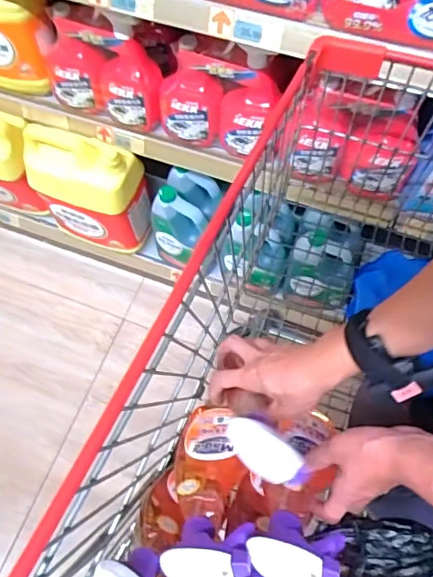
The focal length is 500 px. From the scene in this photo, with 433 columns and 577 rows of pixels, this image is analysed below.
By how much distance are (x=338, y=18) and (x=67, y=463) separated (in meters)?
1.047

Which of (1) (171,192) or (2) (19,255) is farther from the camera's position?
(2) (19,255)

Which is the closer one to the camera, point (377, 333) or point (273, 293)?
point (377, 333)

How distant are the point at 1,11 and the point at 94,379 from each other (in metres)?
0.826

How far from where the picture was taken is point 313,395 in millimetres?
510

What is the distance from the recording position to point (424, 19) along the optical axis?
0.608 meters

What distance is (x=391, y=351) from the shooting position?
44.4cm

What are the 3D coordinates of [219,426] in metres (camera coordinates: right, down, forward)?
(0.003, 0.181, 0.666)

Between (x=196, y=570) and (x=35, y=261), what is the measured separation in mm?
1078

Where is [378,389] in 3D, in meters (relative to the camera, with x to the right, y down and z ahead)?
(0.151, 0.094, 0.474)

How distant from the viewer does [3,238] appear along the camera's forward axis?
4.627ft

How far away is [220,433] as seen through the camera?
0.652m

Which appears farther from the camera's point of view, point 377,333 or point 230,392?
point 230,392

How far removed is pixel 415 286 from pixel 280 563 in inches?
11.10

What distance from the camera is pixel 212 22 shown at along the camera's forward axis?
690 millimetres

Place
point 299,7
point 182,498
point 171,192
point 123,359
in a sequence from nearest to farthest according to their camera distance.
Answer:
point 182,498 < point 299,7 < point 171,192 < point 123,359

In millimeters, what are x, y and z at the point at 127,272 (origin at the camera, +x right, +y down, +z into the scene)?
(-250, -46, 1393)

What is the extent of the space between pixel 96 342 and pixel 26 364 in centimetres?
17.7

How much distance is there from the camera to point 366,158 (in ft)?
2.734

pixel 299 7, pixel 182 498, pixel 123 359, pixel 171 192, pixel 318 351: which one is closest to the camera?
pixel 318 351

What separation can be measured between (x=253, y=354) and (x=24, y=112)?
77.3 cm

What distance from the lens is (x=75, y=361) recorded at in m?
1.270

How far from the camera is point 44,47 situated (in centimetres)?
90.3
